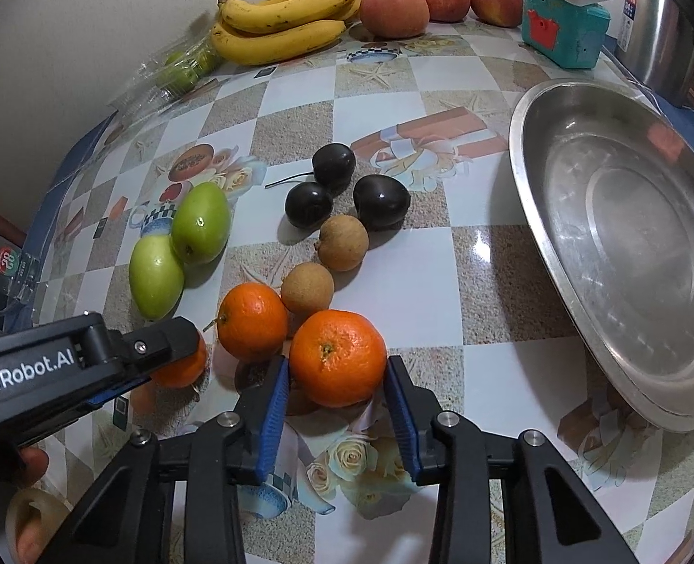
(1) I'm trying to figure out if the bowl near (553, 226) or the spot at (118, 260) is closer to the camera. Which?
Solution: The bowl near (553, 226)
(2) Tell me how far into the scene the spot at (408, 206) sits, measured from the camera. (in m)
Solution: Roughly 0.145 m
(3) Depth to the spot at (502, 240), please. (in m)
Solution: Roughly 0.139 m
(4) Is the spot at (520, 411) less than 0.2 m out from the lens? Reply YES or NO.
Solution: YES
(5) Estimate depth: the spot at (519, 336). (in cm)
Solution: Roughly 12.1 cm
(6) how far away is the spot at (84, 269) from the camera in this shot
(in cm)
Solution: Roughly 22.0 cm
